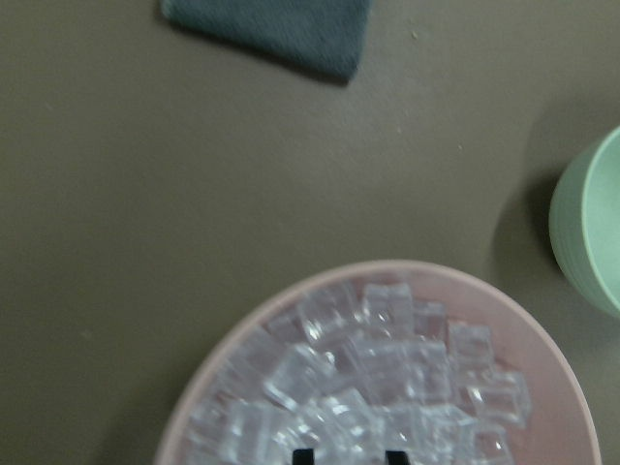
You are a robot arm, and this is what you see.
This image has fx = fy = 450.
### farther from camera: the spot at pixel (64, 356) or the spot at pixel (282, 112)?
spot at pixel (282, 112)

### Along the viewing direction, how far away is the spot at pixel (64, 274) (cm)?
26.0

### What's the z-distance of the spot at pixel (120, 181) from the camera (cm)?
27.1

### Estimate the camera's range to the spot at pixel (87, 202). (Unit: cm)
26.6

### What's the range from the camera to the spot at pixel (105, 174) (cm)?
26.9

